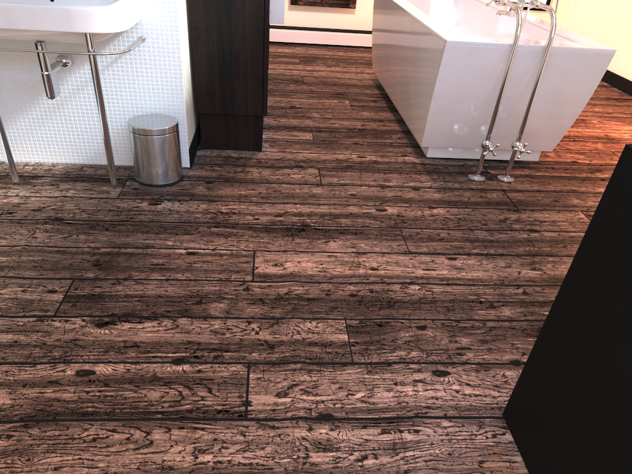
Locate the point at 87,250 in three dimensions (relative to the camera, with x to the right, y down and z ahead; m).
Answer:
(-0.84, -0.03, 2.02)

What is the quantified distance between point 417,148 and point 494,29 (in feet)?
3.91

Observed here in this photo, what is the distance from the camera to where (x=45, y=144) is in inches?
103

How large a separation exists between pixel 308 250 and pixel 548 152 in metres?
1.90

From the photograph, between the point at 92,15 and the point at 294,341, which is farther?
the point at 92,15

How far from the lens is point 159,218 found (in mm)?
2260

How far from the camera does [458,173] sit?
2.89m

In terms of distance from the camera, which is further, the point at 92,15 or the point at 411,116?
the point at 411,116

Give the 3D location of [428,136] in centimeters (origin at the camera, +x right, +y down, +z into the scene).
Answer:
(59, -64, 286)

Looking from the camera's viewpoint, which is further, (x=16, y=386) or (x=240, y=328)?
(x=240, y=328)

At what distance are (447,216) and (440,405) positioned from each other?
1.15m

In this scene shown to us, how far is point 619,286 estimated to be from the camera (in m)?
0.99

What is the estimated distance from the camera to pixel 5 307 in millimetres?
1712

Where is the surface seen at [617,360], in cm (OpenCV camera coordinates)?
(55, 19, 100)

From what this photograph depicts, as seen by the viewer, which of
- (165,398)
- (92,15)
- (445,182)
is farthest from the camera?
(445,182)

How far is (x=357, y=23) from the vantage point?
18.5ft

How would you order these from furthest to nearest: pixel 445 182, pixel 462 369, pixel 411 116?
pixel 411 116 > pixel 445 182 > pixel 462 369

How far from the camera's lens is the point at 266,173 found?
272 cm

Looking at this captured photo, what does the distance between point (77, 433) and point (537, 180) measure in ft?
8.10

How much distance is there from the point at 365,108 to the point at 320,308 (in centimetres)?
232

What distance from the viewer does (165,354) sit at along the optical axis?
1.58 m

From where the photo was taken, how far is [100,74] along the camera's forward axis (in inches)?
95.9

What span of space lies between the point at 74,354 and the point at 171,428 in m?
0.41
